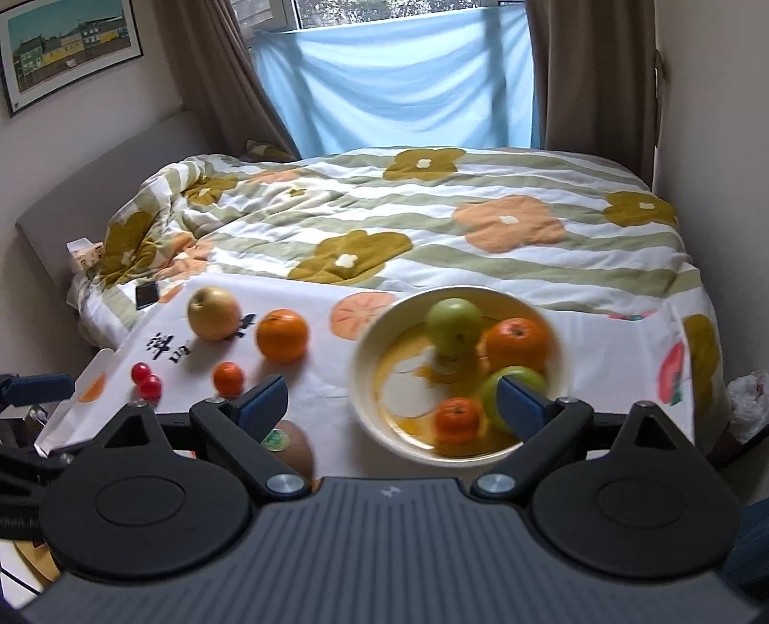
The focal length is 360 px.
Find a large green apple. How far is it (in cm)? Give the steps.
Position in the image: (452, 321)
Endpoints: (453, 298), (453, 356)
Apparent span = 356 − 298 = 58 px
Real span ≈ 5.4 cm
Distance = focal length × real span ÷ apparent span = 360 × 5.4 ÷ 58 = 33.5 cm
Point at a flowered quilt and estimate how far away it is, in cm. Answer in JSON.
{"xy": [556, 230], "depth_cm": 78.8}
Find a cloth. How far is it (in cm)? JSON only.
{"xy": [594, 48], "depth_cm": 90.3}
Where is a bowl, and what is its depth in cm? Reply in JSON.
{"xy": [407, 313], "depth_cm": 37.3}
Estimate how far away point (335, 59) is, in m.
1.38
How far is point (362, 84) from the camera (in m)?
1.44
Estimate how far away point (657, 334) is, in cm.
29.4
